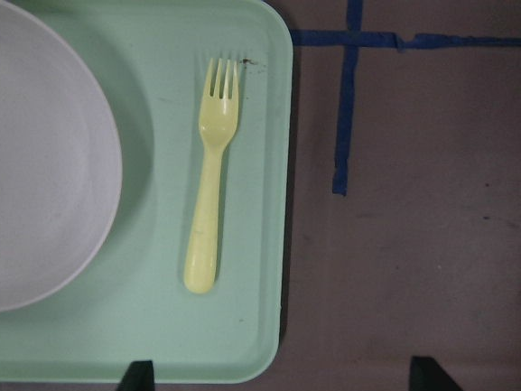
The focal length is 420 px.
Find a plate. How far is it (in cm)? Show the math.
Position in the image: (42, 144)
Edge pixels: (39, 22), (39, 299)
Size in the image = 299 - 22 = 277 px
True size ≈ 17.5 cm
Distance = focal length × true size / size in the image = 420 × 17.5 / 277 = 26.5 cm
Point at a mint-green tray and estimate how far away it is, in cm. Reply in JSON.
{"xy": [129, 309], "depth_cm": 30.6}
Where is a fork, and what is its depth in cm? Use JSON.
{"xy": [219, 106], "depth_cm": 27.7}
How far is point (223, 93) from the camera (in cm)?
27.8
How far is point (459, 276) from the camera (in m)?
0.310
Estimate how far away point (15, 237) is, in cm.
29.1
